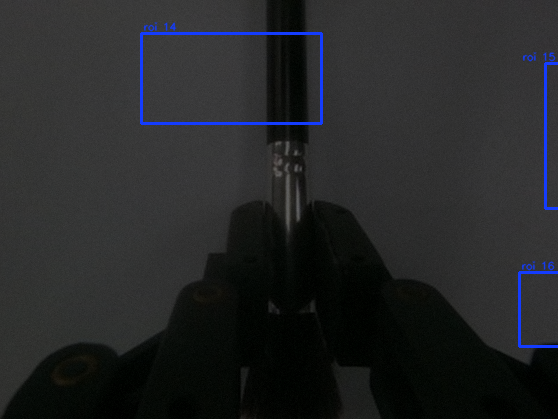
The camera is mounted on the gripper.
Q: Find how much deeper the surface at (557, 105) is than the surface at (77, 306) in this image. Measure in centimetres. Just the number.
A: 2.7
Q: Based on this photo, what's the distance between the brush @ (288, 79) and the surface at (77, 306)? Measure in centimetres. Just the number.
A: 8.6
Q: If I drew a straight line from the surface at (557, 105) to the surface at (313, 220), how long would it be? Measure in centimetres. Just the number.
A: 10.2
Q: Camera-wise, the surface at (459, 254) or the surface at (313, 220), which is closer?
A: surface at (313, 220)
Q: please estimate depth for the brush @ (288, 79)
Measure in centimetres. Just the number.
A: 9.2
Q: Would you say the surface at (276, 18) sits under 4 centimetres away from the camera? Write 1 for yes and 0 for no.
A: 0
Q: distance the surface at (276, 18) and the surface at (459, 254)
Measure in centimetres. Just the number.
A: 8.9
